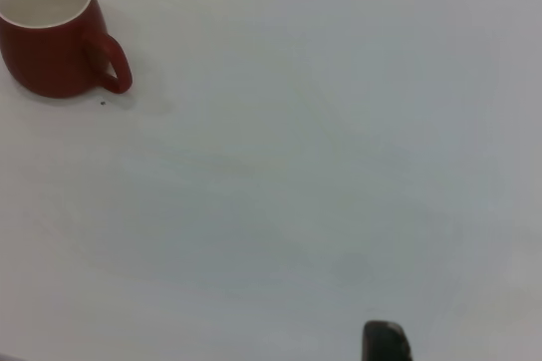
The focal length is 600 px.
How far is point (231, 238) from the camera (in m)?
0.511
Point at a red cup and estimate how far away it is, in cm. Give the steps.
Location: (58, 47)
Edges: (5, 64), (102, 16)
Apparent span = √((102 − 5)² + (64 − 16)²) = 108 px
Actual span ≈ 9.4 cm
Depth = focal length × actual span ÷ apparent span = 600 × 9.4 ÷ 108 = 52.2 cm
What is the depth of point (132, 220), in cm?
51.2
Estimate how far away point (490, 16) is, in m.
0.679
